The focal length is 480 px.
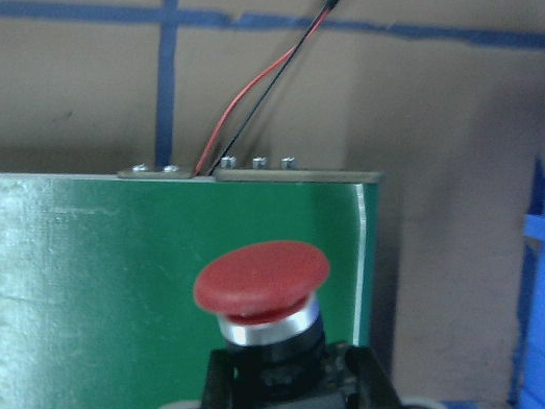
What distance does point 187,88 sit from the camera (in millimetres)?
286

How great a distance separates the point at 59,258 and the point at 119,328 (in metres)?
0.044

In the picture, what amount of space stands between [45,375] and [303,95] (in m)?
0.207

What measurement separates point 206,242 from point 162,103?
0.334 feet

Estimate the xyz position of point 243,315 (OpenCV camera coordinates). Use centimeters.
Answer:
(-0.9, 3.3, 14.5)

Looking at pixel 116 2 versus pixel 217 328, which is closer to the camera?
pixel 217 328

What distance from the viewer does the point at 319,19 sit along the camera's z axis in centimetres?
28.7

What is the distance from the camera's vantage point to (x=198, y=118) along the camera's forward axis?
0.950 feet

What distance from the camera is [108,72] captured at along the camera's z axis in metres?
0.280

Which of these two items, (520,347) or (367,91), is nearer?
(367,91)

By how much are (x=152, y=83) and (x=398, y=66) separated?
0.149 meters

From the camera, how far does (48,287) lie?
227mm

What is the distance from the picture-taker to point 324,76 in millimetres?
294

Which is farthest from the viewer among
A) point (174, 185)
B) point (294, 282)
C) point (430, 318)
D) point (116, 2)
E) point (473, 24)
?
point (430, 318)

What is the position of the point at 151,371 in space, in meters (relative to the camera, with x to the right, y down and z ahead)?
(-0.059, 0.082, 0.237)

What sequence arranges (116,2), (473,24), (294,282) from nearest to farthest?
1. (294,282)
2. (116,2)
3. (473,24)

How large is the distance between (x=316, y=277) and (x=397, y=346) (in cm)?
20.3

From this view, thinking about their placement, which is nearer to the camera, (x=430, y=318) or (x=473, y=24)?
(x=473, y=24)

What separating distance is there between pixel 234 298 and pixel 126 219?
0.104 meters

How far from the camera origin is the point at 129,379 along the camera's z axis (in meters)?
0.236

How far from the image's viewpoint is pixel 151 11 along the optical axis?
0.912 ft

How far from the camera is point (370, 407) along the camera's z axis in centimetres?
12.5

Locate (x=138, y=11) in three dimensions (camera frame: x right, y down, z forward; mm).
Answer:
(-78, -111, 277)
